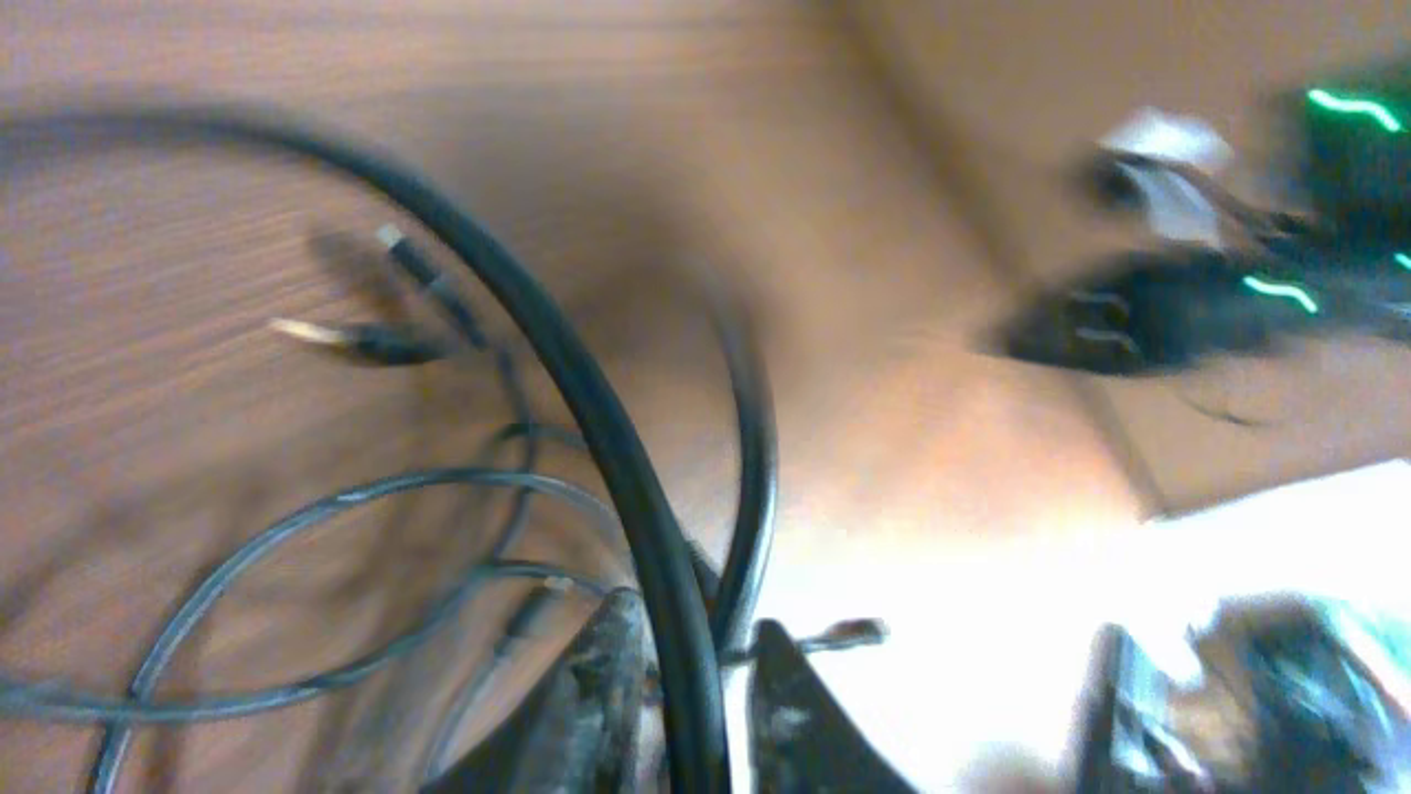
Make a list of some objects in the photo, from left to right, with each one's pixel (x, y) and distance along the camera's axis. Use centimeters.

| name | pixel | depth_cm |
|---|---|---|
| black cable | [228, 570] | 22.0 |
| black cable | [362, 342] | 27.9 |
| black cable | [400, 248] | 30.6 |
| black cable | [534, 603] | 28.3 |

